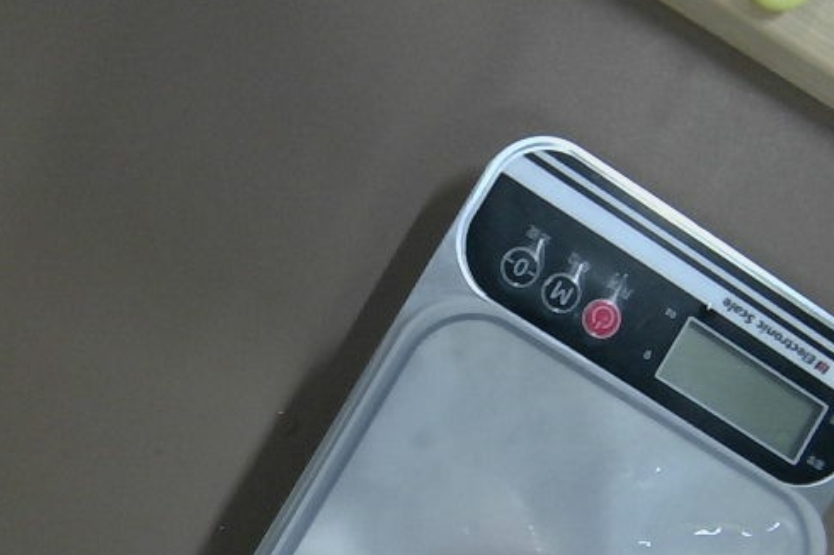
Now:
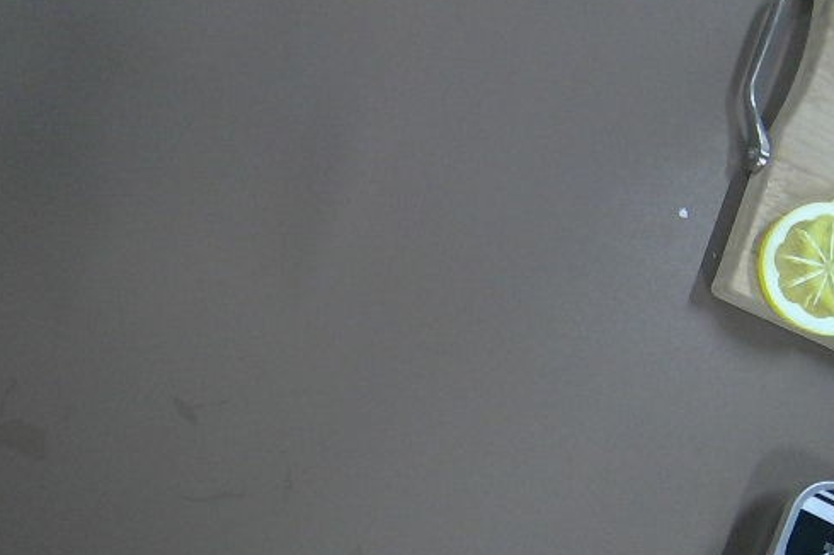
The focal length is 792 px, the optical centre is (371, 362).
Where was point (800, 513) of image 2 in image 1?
[499, 179]
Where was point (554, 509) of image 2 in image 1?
[152, 148]
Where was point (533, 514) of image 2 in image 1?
[120, 152]
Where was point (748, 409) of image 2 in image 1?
[466, 41]
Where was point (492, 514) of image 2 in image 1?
[57, 143]
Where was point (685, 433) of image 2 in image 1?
[364, 64]
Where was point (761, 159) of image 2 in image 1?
out of view
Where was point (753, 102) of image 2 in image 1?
out of view
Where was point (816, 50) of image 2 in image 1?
out of view
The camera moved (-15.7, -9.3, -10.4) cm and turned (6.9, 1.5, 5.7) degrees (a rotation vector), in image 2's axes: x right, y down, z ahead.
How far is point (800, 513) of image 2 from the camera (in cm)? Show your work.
Same point in image 1: (499, 179)
Lens distortion: small
Without the rotation = (499, 179) rotated by (-6.9, -1.5, -5.7) degrees = (462, 267)
Parallax in x = 462 - 800 = -338 px
Pixels from centre = 462 - 371 = 91 px
Depth = (focal length * move right - pixels from centre * move ahead) / parallax = (792 * (-15.7) - 91 * (-10.4)) / (-338) = (-12434.4 - (-946.4)) / (-338) = -11488 / (-338) = 34.0 cm
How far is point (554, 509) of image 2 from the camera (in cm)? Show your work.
Same point in image 1: (152, 148)
Lens distortion: small
Without the rotation = (152, 148) rotated by (-6.9, -1.5, -5.7) degrees = (120, 269)
Parallax in x = 120 - 554 = -434 px
Pixels from centre = 120 - 371 = -251 px
Depth = (focal length * move right - pixels from centre * move ahead) / parallax = (792 * (-15.7) - (-251) * (-10.4)) / (-434) = (-12434.4 - 2610.4) / (-434) = -15044.8 / (-434) = 34.7 cm
